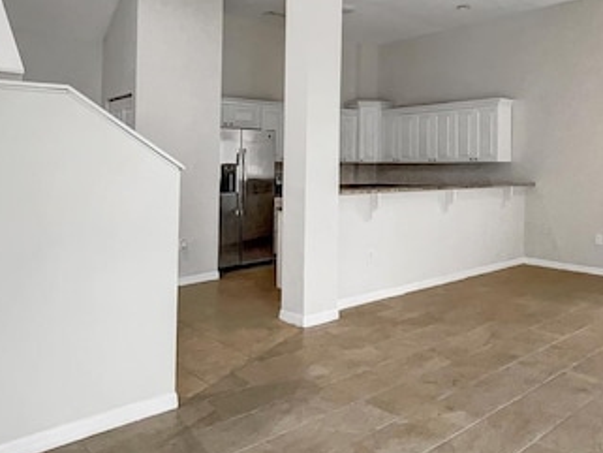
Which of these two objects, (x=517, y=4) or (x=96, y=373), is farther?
(x=517, y=4)

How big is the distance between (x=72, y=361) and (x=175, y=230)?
0.74 metres

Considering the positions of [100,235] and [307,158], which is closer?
[100,235]

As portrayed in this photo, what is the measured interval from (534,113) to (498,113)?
0.44 m

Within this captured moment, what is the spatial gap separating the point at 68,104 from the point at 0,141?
1.00 feet

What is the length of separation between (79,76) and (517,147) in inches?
203

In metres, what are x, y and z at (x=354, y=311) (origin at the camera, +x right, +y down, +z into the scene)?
(0.47, 0.73, 4.77)

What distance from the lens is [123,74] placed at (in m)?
6.16

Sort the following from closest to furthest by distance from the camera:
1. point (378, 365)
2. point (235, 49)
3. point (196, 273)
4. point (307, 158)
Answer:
point (378, 365), point (307, 158), point (196, 273), point (235, 49)

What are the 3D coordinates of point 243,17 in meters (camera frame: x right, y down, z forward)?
(-0.69, -2.67, 7.53)

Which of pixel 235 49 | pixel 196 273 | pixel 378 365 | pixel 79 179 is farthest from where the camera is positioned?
pixel 235 49

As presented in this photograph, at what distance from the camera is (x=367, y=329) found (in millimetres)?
4183

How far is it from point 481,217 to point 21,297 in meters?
4.96

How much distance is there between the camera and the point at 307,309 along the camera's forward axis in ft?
14.3

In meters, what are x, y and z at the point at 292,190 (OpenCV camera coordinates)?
(-0.05, -0.27, 4.45)

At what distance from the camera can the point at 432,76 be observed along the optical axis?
7906 millimetres

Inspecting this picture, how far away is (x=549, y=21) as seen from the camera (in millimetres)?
6359

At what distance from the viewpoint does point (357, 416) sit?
8.79 ft

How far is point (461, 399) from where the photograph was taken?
280cm

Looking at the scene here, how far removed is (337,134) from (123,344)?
244 centimetres

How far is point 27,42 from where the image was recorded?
637 cm

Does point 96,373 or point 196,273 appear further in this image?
point 196,273

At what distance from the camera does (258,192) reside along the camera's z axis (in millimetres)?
6940
